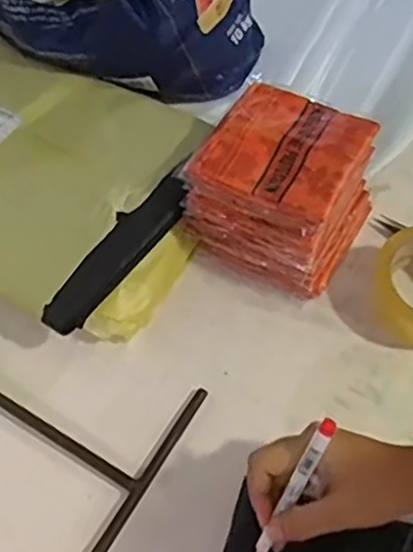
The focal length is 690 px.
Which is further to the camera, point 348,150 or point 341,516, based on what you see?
point 348,150

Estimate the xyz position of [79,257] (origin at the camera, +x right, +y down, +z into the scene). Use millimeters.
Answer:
(-110, -18, 613)

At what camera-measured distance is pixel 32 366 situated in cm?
61.8

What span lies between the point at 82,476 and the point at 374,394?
0.804 feet

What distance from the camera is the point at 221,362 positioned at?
24.06 inches

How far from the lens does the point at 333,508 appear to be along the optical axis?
46.2 centimetres

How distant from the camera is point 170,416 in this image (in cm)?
58.9

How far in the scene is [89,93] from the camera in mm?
710

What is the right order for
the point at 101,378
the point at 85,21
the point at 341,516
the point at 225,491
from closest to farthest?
the point at 341,516 < the point at 225,491 < the point at 101,378 < the point at 85,21

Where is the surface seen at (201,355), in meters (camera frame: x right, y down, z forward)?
(-0.004, 0.067, 0.617)

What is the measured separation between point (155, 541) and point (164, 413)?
9.7 cm

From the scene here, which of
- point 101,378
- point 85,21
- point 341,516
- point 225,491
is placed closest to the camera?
point 341,516

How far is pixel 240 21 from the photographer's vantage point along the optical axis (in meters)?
0.735

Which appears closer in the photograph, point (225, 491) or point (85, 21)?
point (225, 491)

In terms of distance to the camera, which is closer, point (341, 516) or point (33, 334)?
point (341, 516)

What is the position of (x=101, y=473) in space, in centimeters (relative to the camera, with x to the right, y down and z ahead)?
(-8.0, 15.0, 56.5)

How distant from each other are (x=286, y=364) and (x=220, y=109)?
1.017 feet

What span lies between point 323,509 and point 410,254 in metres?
0.267

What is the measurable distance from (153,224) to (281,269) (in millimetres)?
123

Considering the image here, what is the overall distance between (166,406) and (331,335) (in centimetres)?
15.6

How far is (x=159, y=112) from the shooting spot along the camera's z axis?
71.7 centimetres

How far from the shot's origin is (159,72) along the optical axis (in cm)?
72.2

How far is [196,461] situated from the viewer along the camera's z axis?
22.31 inches
